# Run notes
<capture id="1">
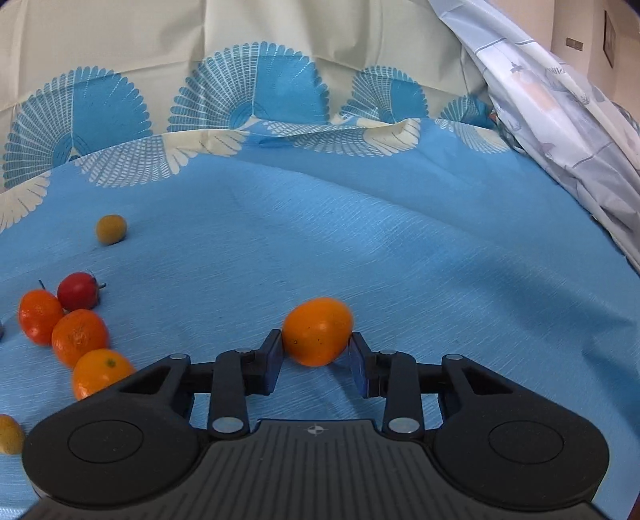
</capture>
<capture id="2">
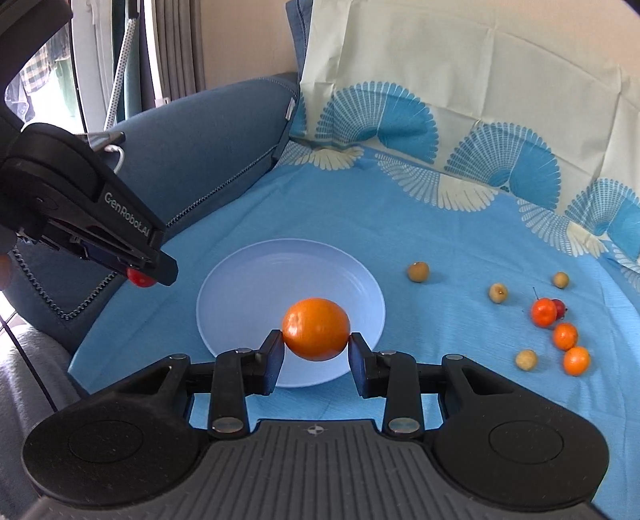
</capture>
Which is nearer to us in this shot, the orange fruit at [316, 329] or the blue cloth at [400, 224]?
It's the orange fruit.
